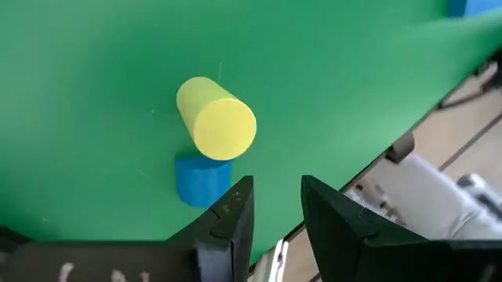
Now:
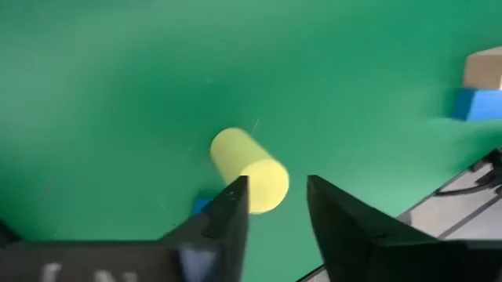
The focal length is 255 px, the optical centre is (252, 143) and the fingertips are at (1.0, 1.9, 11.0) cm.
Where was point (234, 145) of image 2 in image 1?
[197, 97]
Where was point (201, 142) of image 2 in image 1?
[166, 98]
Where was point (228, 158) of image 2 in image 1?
[192, 112]
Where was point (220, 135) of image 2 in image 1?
[183, 86]
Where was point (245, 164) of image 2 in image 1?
[201, 109]
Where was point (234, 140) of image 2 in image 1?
[197, 90]
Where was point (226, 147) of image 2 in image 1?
[189, 100]
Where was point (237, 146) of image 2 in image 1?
[199, 97]
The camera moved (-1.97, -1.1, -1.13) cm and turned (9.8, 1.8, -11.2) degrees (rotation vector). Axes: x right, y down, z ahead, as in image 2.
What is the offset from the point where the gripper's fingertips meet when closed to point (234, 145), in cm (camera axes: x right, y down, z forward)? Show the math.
Match in image 1: (197, 97)
Lens distortion: small
Corrected for the turn = (197, 97) rotated by (-9.8, -1.8, 11.2) degrees = (195, 130)
Disparity in x = 195 - 234 = -39 px
Pixels from centre = 195 - 252 = -57 px
Depth = (focal length * move right - pixels from centre * move ahead) / disparity = (255 * (-1.97) - (-57) * (-1.13)) / (-39) = (-502.35 - 64.41) / (-39) = -566.76 / (-39) = 14.5 cm
Right of the camera = (x - centre x) * depth / focal length = (234 - 252) * 14.5 / 255 = -1.0 cm
Down from the camera = (y - centre y) * depth / focal length = (145 - 143) * 14.5 / 255 = 0.1 cm
Offset = (right, down, depth) - fingertips = (-1.0, 0.1, 14.5) - (1.0, 1.9, 11.0) = (-2.0, -1.8, 3.5) cm
Between the fingers? no
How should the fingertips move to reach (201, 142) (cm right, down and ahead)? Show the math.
Match in image 1: (166, 98)
Lens distortion: small
Corrected for the turn = (166, 98) rotated by (-9.8, -1.8, 11.2) degrees = (165, 125)
Disparity in x = 165 - 201 = -36 px
Pixels from centre = 165 - 252 = -87 px
Depth = (focal length * move right - pixels from centre * move ahead) / disparity = (255 * (-1.97) - (-87) * (-1.13)) / (-36) = (-502.35 - 98.31) / (-36) = -600.66 / (-36) = 16.7 cm
Right of the camera = (x - centre x) * depth / focal length = (201 - 252) * 16.7 / 255 = -3.3 cm
Down from the camera = (y - centre y) * depth / focal length = (142 - 143) * 16.7 / 255 = -0.1 cm
Offset = (right, down, depth) - fingertips = (-3.3, -0.1, 16.7) - (1.0, 1.9, 11.0) = (-4.3, -2.0, 5.7) cm
Between the fingers? no
